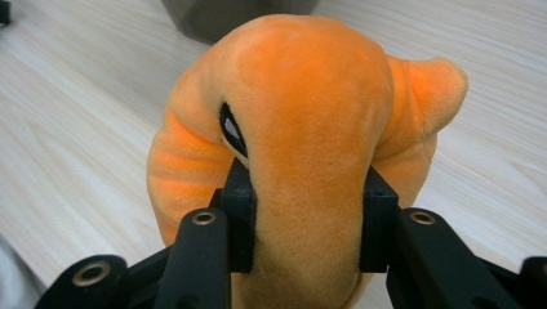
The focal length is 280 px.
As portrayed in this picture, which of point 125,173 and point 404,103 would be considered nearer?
point 404,103

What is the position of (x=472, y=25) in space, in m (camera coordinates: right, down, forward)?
(0.195, -0.126, 0.271)

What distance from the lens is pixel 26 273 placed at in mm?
195

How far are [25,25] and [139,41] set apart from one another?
144 mm

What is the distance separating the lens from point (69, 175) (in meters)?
0.223

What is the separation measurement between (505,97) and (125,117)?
0.323 m

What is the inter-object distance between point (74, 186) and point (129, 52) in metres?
0.143

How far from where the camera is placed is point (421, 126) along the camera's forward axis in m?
0.092

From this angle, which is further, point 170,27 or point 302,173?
point 170,27

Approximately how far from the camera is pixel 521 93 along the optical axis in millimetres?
233

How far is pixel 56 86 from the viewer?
26.7 cm

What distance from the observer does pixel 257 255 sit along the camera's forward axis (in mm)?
72

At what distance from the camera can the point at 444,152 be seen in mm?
213

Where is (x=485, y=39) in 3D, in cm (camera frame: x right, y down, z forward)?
(20.0, -10.8, 26.2)

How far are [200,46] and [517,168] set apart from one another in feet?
0.944

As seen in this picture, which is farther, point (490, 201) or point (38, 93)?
point (38, 93)

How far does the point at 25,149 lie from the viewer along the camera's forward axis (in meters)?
0.237

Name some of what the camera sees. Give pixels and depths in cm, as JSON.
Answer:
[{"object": "orange plush toy", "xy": [310, 129], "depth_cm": 7.0}]
